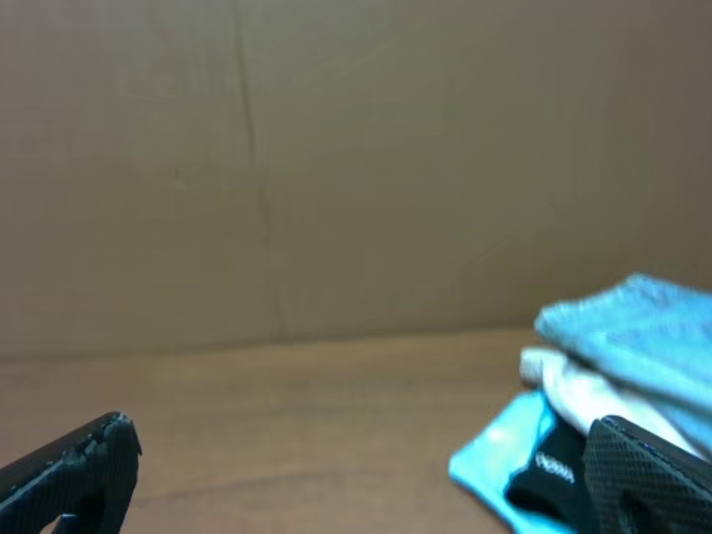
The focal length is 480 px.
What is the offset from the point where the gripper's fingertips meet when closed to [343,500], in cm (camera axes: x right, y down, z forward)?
(-1.1, 15.0, 28.4)

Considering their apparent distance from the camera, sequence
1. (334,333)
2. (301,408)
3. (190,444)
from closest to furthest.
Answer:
(190,444)
(301,408)
(334,333)

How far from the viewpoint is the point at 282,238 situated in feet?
2.01

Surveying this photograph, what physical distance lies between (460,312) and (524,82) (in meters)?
0.29

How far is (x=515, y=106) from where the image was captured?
0.55 meters

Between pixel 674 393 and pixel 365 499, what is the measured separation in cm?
24.8

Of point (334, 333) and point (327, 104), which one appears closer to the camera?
point (327, 104)

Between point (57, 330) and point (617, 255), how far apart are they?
0.77 metres

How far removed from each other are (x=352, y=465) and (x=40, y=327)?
20.17 inches

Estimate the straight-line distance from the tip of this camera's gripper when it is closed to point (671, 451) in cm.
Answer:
5.3

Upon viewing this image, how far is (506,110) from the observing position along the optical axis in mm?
552

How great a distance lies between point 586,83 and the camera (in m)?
0.54

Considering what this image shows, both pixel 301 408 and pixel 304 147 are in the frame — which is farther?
pixel 304 147

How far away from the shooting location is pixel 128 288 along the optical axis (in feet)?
2.11

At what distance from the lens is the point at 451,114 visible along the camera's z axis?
554mm

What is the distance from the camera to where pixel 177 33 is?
1.718ft

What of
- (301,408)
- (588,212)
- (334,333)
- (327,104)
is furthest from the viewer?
(334,333)

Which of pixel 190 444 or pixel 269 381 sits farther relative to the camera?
pixel 269 381

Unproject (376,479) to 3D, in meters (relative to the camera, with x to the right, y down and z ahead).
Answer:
(0.017, 0.176, 0.397)

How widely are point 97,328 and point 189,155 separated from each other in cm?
28.8

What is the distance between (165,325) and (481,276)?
0.43 m

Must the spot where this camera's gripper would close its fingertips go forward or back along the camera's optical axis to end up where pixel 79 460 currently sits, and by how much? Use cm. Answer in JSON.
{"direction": "back", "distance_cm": 1.8}

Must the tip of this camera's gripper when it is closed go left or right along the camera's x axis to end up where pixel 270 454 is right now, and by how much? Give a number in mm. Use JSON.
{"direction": "left", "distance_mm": 79}

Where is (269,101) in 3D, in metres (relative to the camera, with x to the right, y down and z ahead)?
(-0.099, -0.189, 0.550)

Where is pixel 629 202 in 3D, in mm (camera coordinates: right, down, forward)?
(341, -80, 593)

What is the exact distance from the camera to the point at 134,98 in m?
0.55

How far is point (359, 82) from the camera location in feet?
1.78
